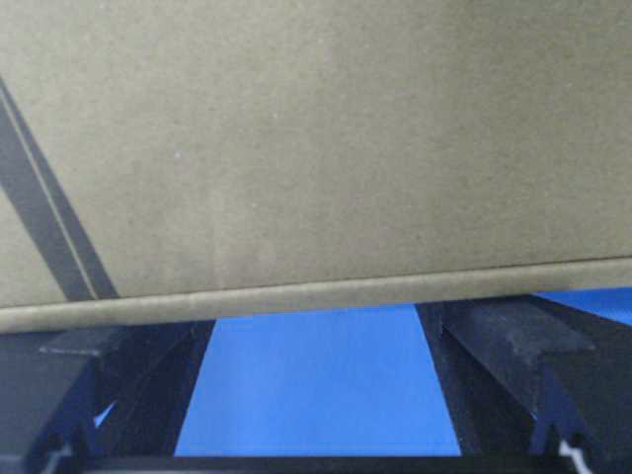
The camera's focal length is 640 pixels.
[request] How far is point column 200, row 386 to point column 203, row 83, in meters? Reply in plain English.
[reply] Straight-line distance, point column 200, row 386 to point column 203, row 83: 0.208 meters.
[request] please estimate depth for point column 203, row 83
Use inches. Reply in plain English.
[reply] From the viewpoint of this photo, point column 203, row 83 is 3.4 inches away.
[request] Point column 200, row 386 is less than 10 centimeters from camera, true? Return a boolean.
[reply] false
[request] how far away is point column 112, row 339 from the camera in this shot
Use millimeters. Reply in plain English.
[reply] In camera coordinates, point column 112, row 339 has a depth of 94 millimeters.
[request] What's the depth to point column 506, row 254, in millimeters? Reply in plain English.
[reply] Seen from the camera, point column 506, row 254 lies at a depth of 100 millimeters.
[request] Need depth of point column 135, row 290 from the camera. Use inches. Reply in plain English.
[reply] Point column 135, row 290 lies at roughly 3.9 inches from the camera.
